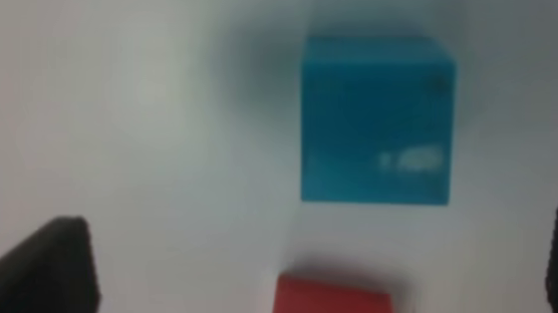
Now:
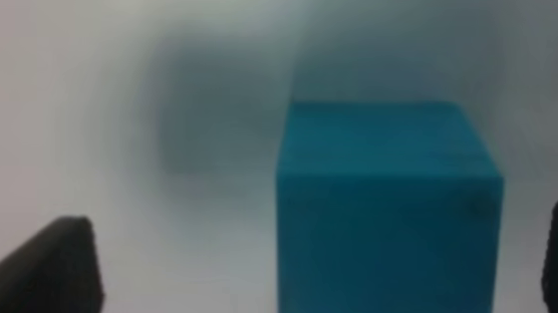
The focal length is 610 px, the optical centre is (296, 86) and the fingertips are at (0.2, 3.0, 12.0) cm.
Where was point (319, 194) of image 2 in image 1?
[330, 80]
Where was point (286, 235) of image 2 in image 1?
[307, 109]
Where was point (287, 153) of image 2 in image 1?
[309, 56]
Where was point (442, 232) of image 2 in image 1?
[414, 106]
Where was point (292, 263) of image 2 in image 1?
[311, 129]
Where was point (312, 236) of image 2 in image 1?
[325, 110]
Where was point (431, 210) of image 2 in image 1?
[406, 90]
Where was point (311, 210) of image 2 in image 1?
[325, 91]
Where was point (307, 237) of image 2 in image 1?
[322, 110]
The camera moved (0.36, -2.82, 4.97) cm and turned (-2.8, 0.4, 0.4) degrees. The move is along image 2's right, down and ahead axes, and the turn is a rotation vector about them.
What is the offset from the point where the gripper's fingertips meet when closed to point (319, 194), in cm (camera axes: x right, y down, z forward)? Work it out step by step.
Match in image 1: (330, 80)
Lens distortion: small
With the camera's turn undone = (330, 80) rotated by (2.8, -0.4, -0.4) degrees = (326, 50)
Shift in y = 50 - 194 = -144 px
Pixels from centre = 50 - 86 = -36 px
Depth = (focal length · move down - pixels from centre · move ahead) / shift = (610 · (-2.82) - (-36) · 4.97) / (-144) = (-1720.2 - (-178.92)) / (-144) = -1541.28 / (-144) = 10.7 cm
Right of the camera = (x - centre x) · depth / focal length = (319 - 296) · 10.7 / 610 = 0.4 cm
Down from the camera = (y - centre y) · depth / focal length = (194 - 86) · 10.7 / 610 = 1.9 cm
Offset = (right, down, depth) - fingertips = (0.4, 1.9, 10.7) - (0.2, 3.0, 12.0) = (0.2, -1.1, -1.3) cm
Would the fingertips close on that exact spot? maybe
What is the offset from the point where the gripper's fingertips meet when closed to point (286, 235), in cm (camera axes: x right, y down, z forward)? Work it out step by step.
Match in image 1: (307, 109)
Lens distortion: small
With the camera's turn undone = (307, 109) rotated by (2.8, -0.4, -0.4) degrees = (303, 79)
Shift in y = 79 - 235 = -156 px
Pixels from centre = 79 - 86 = -7 px
Depth = (focal length · move down - pixels from centre · move ahead) / shift = (610 · (-2.82) - (-7) · 4.97) / (-156) = (-1720.2 - (-34.79)) / (-156) = -1685.41 / (-156) = 10.8 cm
Right of the camera = (x - centre x) · depth / focal length = (286 - 296) · 10.8 / 610 = -0.2 cm
Down from the camera = (y - centre y) · depth / focal length = (235 - 86) · 10.8 / 610 = 2.6 cm
Offset = (right, down, depth) - fingertips = (-0.2, 2.6, 10.8) - (0.2, 3.0, 12.0) = (-0.4, -0.4, -1.2) cm
Would the fingertips close on that exact spot? yes
